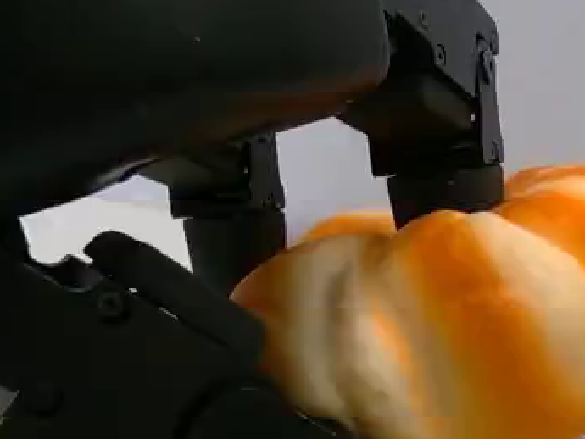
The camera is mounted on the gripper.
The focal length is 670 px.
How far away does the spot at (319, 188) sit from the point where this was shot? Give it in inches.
about 19.2 inches
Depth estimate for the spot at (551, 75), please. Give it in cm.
about 40.4 centimeters
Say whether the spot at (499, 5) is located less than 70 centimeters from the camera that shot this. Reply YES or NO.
YES
